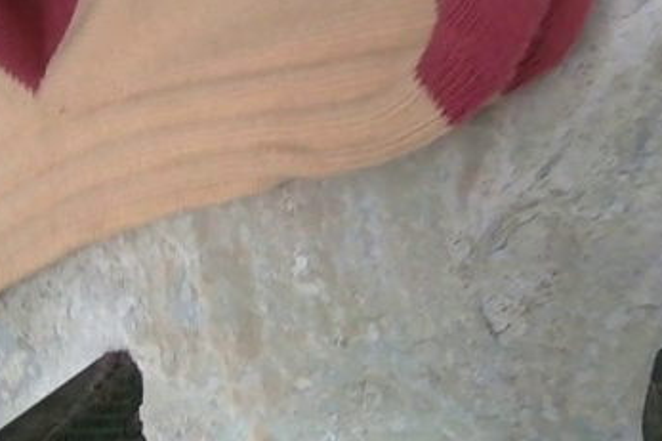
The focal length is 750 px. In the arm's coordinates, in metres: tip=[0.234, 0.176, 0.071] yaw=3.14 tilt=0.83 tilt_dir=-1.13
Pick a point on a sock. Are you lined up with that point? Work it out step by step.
Sock: at (218, 83)
Going straight down, the gripper lands at: (524, 371)
Offset right in the picture ≈ -0.072 m
Offset up in the picture ≈ 0.068 m
Picture right, in the arm's axes = (cos(yaw), sin(yaw)) = (cos(3.14), sin(3.14)) = (-1.000, 0.002)
Picture up, in the arm's axes = (-sin(yaw), cos(yaw)) = (-0.002, -1.000)
Move = offset right × picture right + offset up × picture up = -0.072 × (-1.000, 0.002) + 0.068 × (-0.002, -1.000) = (0.072, -0.068) m
New position = tip + move = (0.234, 0.176) + (0.072, -0.068) = (0.306, 0.108) m
Distance to move = √(0.072² + (-0.068)²) = 0.099 m
Lined up (within 0.02 m)? 0.099 ≥ 0.02, so no
